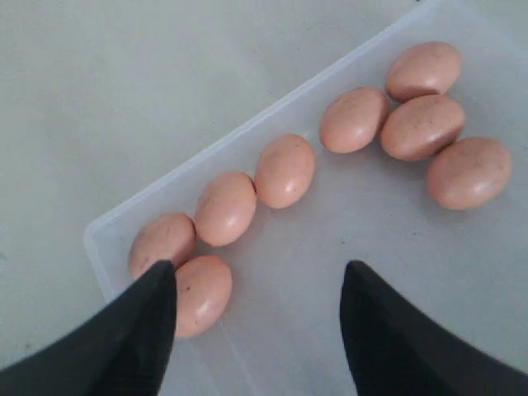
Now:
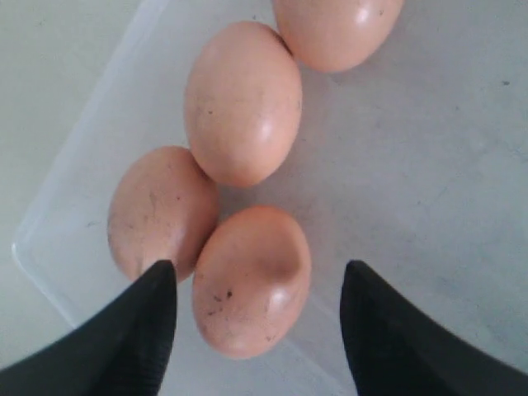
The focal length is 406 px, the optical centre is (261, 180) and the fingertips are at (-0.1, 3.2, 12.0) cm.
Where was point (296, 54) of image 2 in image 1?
[257, 192]
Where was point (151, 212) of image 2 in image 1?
[163, 237]
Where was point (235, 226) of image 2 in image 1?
[200, 260]
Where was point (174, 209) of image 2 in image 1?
[175, 240]
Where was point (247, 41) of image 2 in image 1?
[238, 178]
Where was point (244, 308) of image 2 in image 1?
[192, 299]
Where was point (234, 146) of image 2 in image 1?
[217, 221]
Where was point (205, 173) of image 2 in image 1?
[194, 233]
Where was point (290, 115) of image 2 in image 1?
[246, 218]
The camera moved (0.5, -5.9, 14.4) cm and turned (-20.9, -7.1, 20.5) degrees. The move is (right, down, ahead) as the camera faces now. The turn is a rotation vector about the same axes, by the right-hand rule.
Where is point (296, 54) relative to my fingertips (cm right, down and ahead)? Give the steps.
Same point in image 1: (257, 192)
Lens distortion: small, but the point shifts too little to triangulate reliably
Depth: about 13.4 cm
Right of the camera = (x - centre x) * depth / focal length = (296 - 261) * 13.4 / 406 = 1.2 cm
Down from the camera = (y - centre y) * depth / focal length = (54 - 180) * 13.4 / 406 = -4.2 cm
Offset = (right, down, depth) - fingertips = (1.2, -4.2, 13.4) - (-0.1, 3.2, 12.0) = (1.3, -7.4, 1.4) cm
Between the fingers? no
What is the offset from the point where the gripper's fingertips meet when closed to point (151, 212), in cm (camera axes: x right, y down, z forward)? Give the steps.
Same point in image 1: (163, 237)
Lens distortion: small
Corrected for the turn = (163, 237) rotated by (20.9, 7.1, -20.5) degrees = (214, 112)
Parallax in y = 112 - 212 = -100 px
Pixels from centre = 112 - 180 = -68 px
Depth = (focal length * move down - pixels from centre * move ahead) / parallax = (406 * (-5.9) - (-68) * 14.4) / (-100) = (-2395.4 - (-979.2)) / (-100) = -1416.2 / (-100) = 14.2 cm
Right of the camera = (x - centre x) * depth / focal length = (151 - 261) * 14.2 / 406 = -3.8 cm
Down from the camera = (y - centre y) * depth / focal length = (212 - 180) * 14.2 / 406 = 1.1 cm
Offset = (right, down, depth) - fingertips = (-3.8, 1.1, 14.2) - (-0.1, 3.2, 12.0) = (-3.7, -2.1, 2.2) cm
Between the fingers? no
